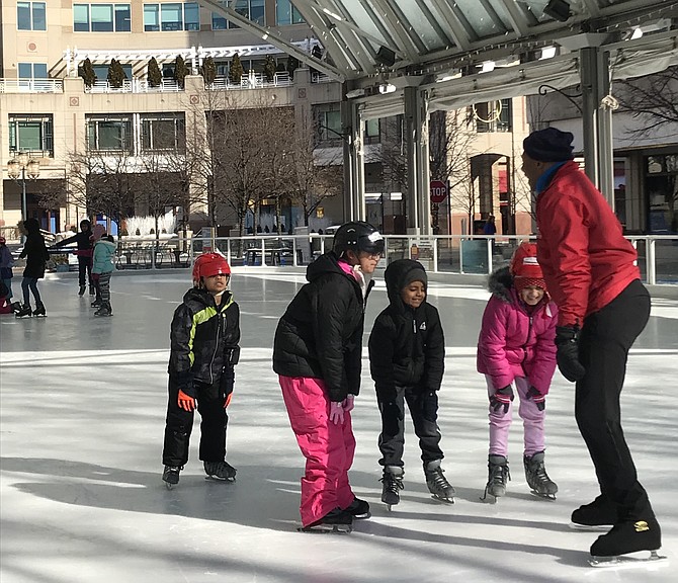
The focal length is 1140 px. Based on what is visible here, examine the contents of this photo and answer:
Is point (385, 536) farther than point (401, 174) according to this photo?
No

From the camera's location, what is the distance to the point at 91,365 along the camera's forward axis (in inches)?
443

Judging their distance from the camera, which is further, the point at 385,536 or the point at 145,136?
the point at 145,136

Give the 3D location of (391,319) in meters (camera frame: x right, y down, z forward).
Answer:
(0.24, 0.13, 5.30)

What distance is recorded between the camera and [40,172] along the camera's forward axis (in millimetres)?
66250

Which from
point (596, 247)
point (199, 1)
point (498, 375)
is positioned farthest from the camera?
point (199, 1)

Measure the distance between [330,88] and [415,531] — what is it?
2321 inches

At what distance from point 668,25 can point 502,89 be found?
508cm

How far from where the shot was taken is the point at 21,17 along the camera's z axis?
69375 millimetres

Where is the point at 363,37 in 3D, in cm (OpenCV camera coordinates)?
(51, -522, 2350)

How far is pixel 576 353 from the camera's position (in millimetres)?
4336

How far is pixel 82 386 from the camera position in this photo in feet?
32.2

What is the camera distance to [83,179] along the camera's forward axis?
5406cm

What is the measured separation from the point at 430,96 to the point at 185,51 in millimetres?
48673

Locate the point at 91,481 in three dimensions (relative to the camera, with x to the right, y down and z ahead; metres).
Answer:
(-1.33, 1.02, 6.11)

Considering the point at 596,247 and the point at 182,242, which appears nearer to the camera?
the point at 596,247

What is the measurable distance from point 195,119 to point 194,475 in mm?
50730

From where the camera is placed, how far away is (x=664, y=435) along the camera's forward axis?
698cm

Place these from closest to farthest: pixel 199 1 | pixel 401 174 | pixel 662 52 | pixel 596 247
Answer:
pixel 596 247, pixel 662 52, pixel 199 1, pixel 401 174

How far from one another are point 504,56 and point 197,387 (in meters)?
15.2

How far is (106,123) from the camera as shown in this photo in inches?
2670

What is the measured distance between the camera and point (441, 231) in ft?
170

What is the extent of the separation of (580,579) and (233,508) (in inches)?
73.6
